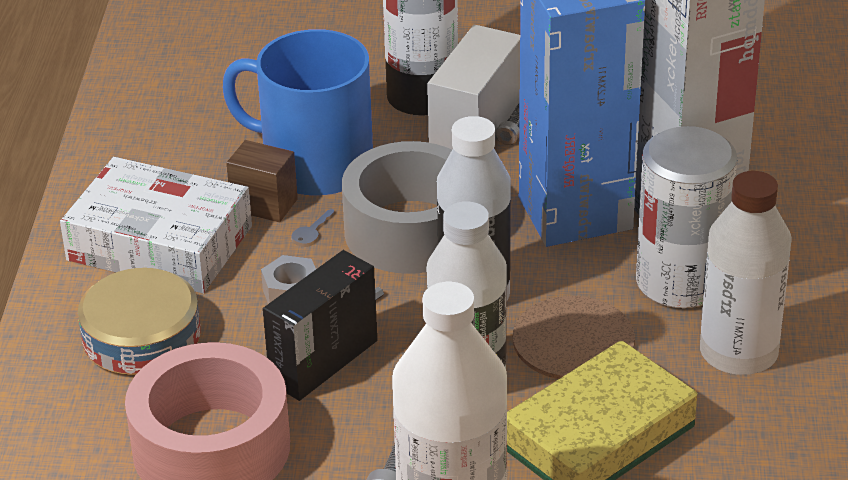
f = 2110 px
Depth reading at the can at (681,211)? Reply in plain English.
The camera is separated from the can at (681,211) by 1.48 metres.
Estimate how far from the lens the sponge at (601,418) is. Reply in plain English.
The distance between the lens and the sponge at (601,418) is 1.40 metres.
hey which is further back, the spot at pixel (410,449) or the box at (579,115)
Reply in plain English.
Looking at the spot at pixel (410,449) and the box at (579,115), the one further back is the box at (579,115).
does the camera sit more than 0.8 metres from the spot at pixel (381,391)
yes
